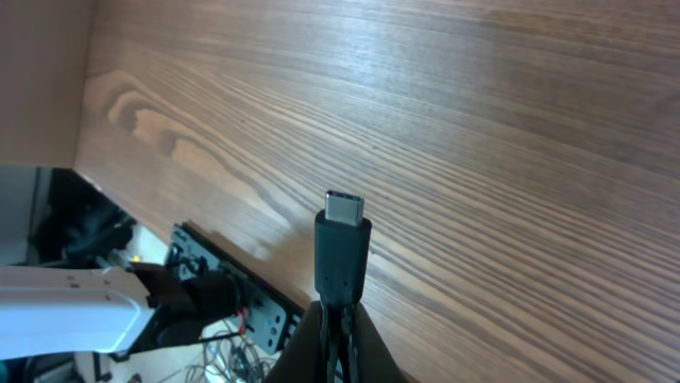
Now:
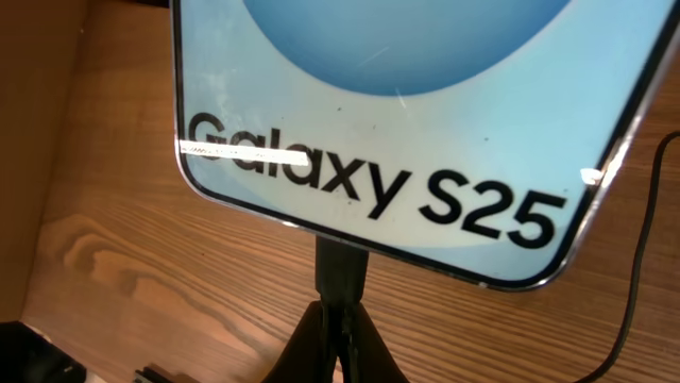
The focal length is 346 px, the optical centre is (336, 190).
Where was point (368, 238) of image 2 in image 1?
moved
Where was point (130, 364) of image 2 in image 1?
[169, 218]
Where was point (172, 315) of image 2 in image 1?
[209, 178]
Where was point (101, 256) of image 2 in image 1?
[143, 115]
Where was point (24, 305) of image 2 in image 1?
[76, 155]
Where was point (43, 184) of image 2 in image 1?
[84, 35]
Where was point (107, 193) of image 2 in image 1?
[148, 49]
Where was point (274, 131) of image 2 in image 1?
moved
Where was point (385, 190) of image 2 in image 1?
moved
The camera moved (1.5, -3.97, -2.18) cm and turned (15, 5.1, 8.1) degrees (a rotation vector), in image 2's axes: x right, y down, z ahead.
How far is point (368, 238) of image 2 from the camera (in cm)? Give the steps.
Same point in image 1: it moved, so can't triangulate
Depth: about 5.8 cm
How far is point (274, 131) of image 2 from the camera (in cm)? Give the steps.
Same point in image 1: it moved, so can't triangulate
Depth: about 5.9 cm
